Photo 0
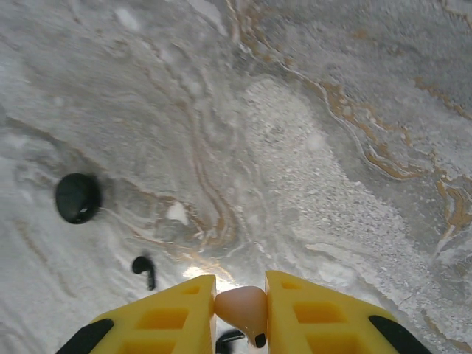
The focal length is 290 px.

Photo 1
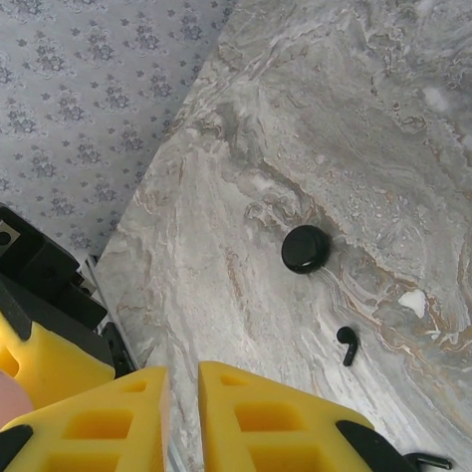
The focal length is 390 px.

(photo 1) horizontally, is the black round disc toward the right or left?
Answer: right
